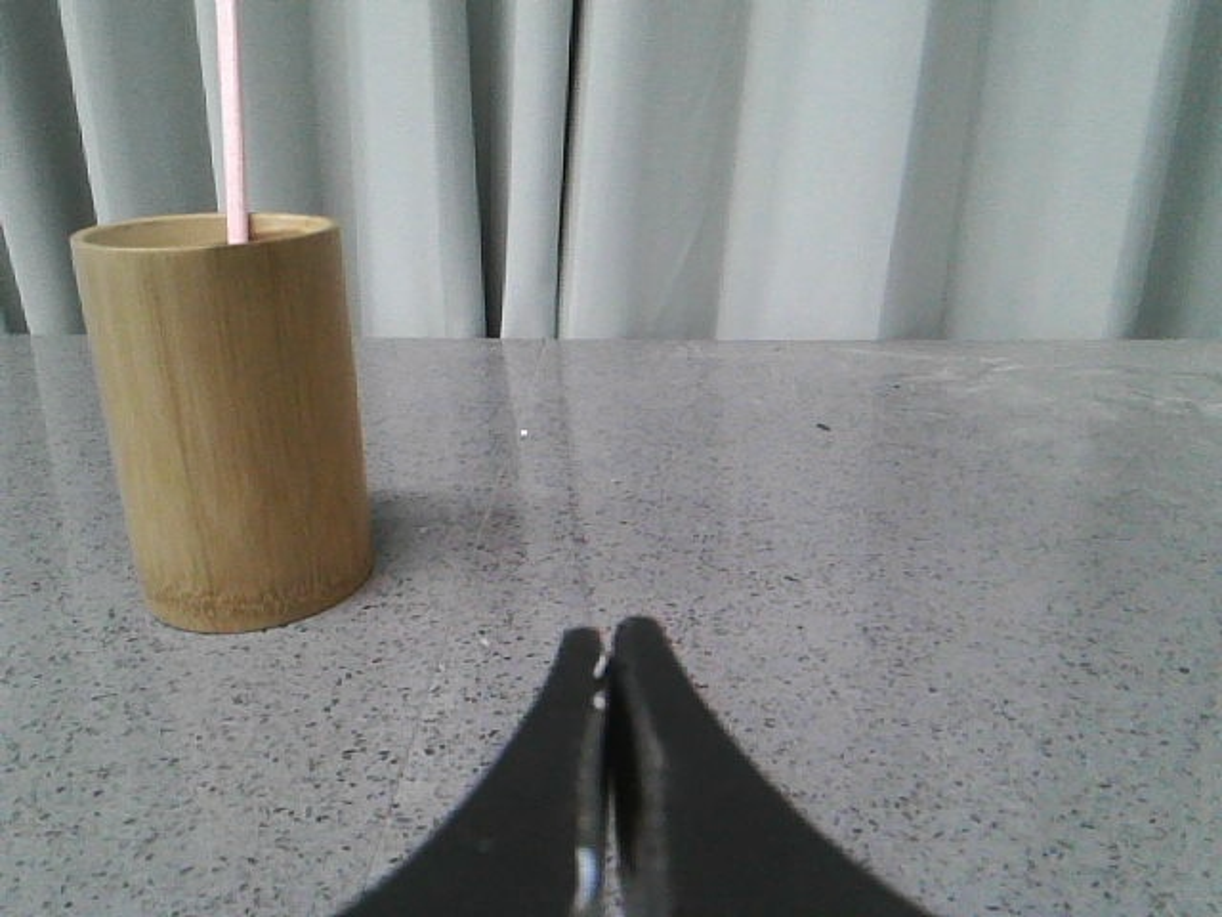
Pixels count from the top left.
Input: what length is the cup
Round it. Reply in plain English.
Output: close to 6 in
